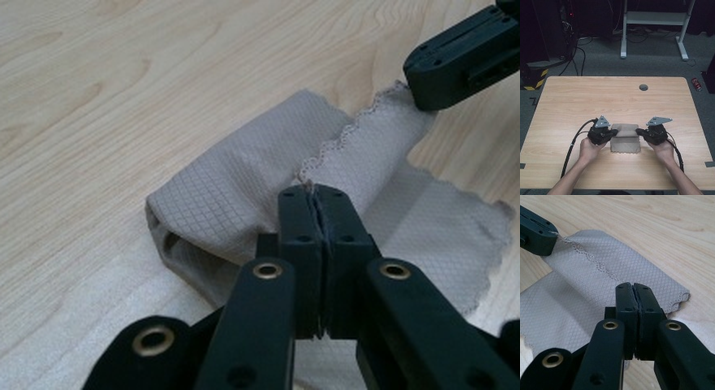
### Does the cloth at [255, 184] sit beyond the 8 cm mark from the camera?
yes

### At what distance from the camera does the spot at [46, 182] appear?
approx. 16.7 cm

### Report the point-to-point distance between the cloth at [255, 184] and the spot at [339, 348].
approx. 6.2 cm

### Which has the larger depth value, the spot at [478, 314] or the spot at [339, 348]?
the spot at [478, 314]

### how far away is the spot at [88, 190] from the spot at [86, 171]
approx. 1.2 cm

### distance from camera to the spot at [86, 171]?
approx. 17.2 cm

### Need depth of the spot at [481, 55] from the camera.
approx. 12.8 cm

